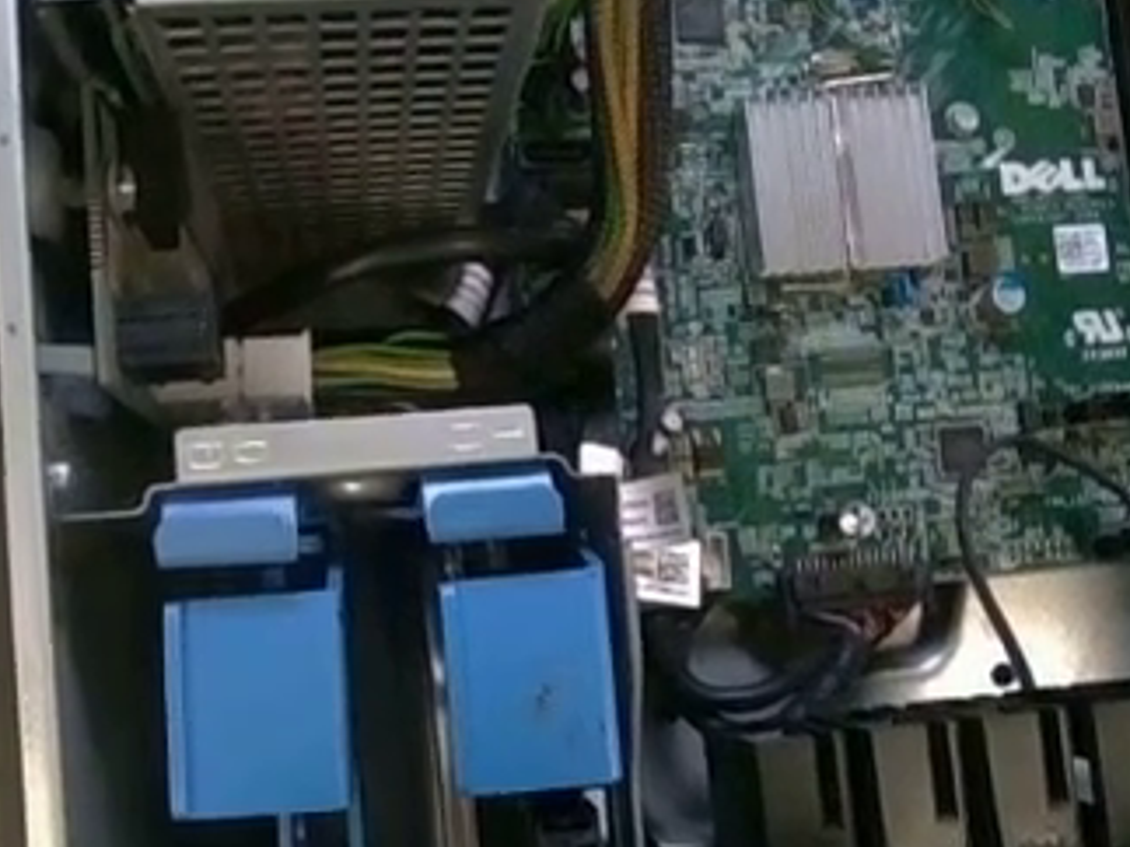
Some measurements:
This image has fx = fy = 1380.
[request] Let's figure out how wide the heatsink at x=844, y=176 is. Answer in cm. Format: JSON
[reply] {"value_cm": 4.4}
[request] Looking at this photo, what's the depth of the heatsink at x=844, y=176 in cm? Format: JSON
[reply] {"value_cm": 30.8}
